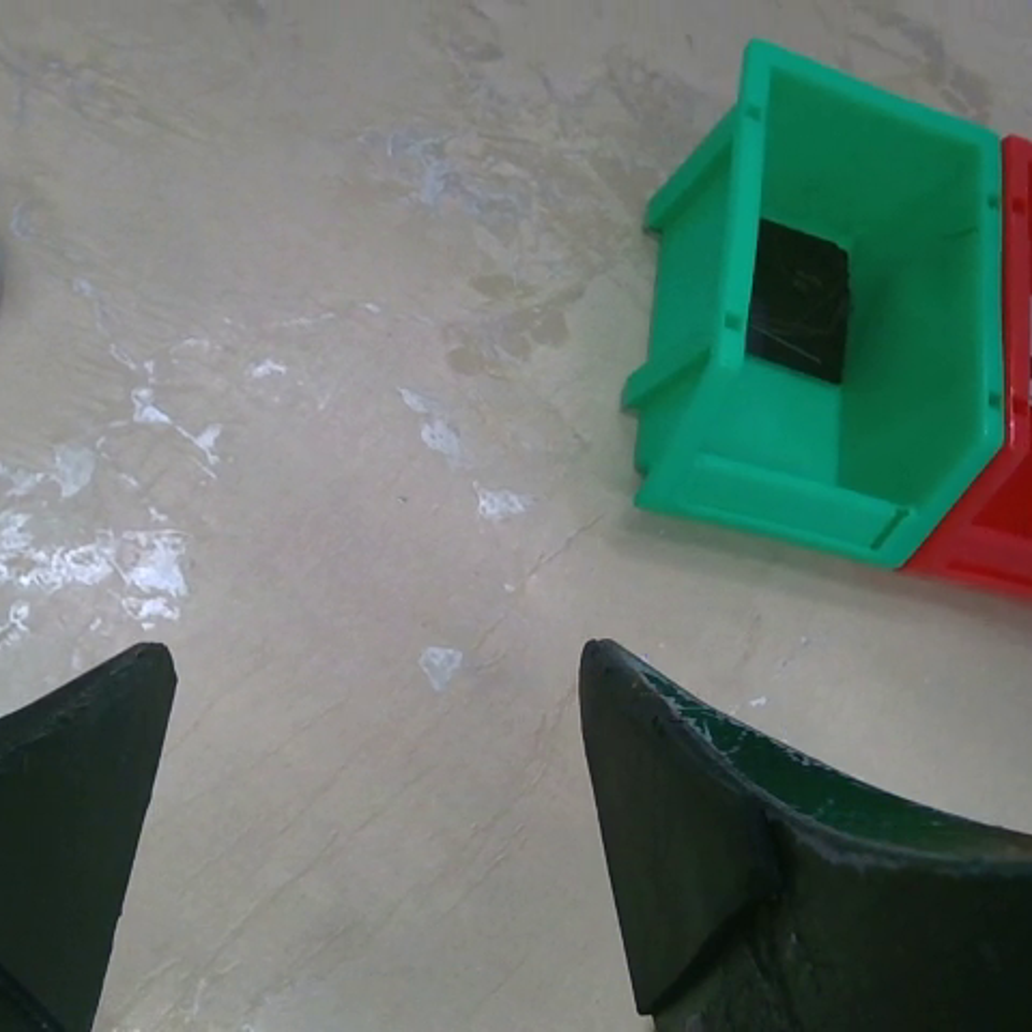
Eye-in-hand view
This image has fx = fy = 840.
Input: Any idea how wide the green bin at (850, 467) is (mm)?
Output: That'd be about 137 mm.
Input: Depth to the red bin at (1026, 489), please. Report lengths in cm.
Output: About 40.2 cm from the camera.
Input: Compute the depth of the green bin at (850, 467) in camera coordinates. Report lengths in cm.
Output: Close to 37.2 cm.
